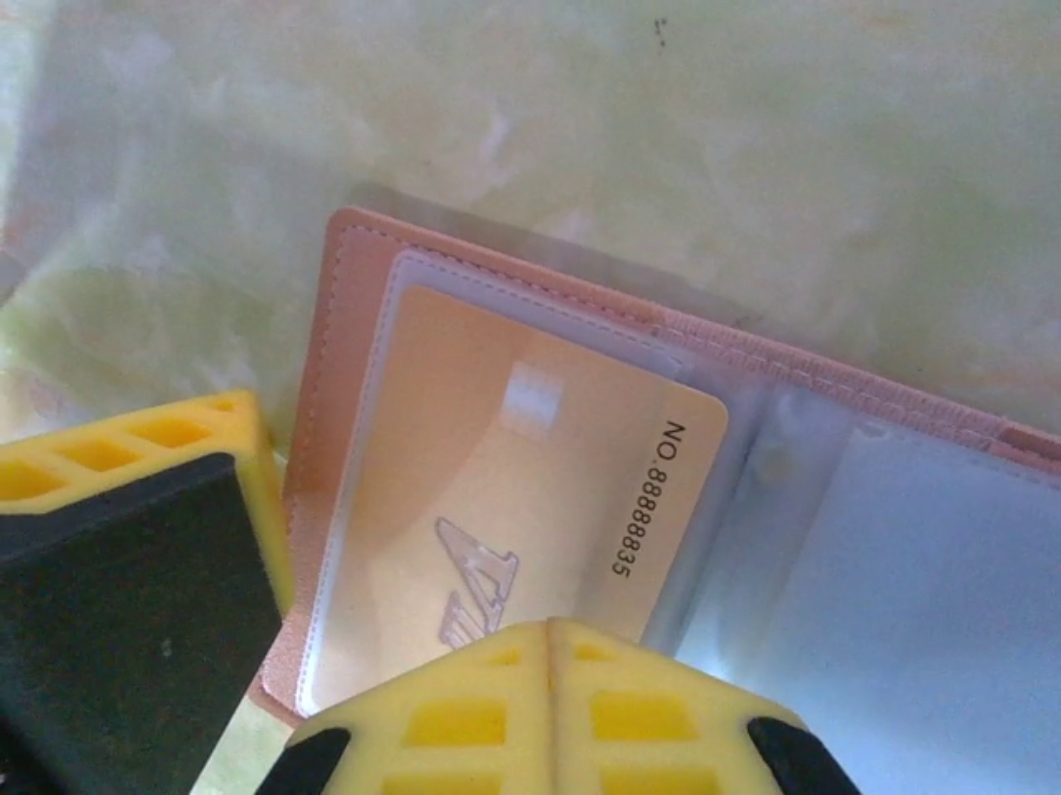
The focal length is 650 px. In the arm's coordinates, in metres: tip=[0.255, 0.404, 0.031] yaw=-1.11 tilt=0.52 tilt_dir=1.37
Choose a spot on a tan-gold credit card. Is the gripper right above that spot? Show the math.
Tan-gold credit card: at (536, 467)
Where the gripper would land: (572, 621)
Error right in the picture ≈ -0.005 m
Error up in the picture ≈ 0.025 m
Picture right, in the arm's axes = (cos(yaw), sin(yaw)) = (cos(-1.11), sin(-1.11)) = (0.445, -0.896)
Picture up, in the arm's axes = (-sin(yaw), cos(yaw)) = (0.896, 0.445)
Move = error right × picture right + error up × picture up = -0.005 × (0.445, -0.896) + 0.025 × (0.896, 0.445) = (0.020, 0.016) m
Target = tip + move = (0.255, 0.404) + (0.020, 0.016) = (0.275, 0.420) m
Length of the move = √(0.020² + 0.016²) = 0.026 m
Lined up (within 0.02 m)? 0.026 ≥ 0.02, so no
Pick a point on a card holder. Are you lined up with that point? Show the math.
Card holder: at (801, 409)
Where the gripper would land: (572, 621)
Error right in the picture ≈ 0.032 m
Error up in the picture ≈ 0.035 m
Picture right, in the arm's axes = (cos(yaw), sin(yaw)) = (cos(-1.11), sin(-1.11)) = (0.445, -0.896)
Picture up, in the arm's axes = (-sin(yaw), cos(yaw)) = (0.896, 0.445)
Move = error right × picture right + error up × picture up = 0.032 × (0.445, -0.896) + 0.035 × (0.896, 0.445) = (0.046, -0.013) m
Target = tip + move = (0.255, 0.404) + (0.046, -0.013) = (0.301, 0.391) m
Length of the move = √(0.046² + (-0.013)²) = 0.048 m
Lined up (within 0.02 m)? 0.048 ≥ 0.02, so no
